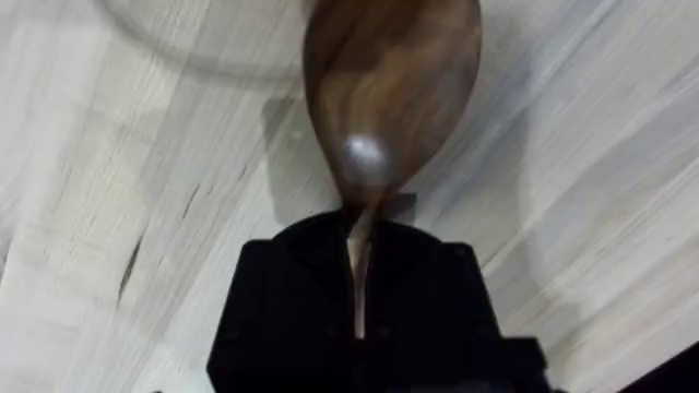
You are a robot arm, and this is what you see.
Prompt: is the camera less than 4 inches away from the spot at column 227, row 225
(yes/no)
Response: No

Prompt: is the camera less than 20 inches away from the spot at column 31, row 264
(yes/no)
Response: Yes

Prompt: is the camera less than 7 inches away from the spot at column 663, row 242
(yes/no)
Response: No

Prompt: is the camera less than 15 inches away from the spot at column 665, row 126
(yes/no)
Response: Yes

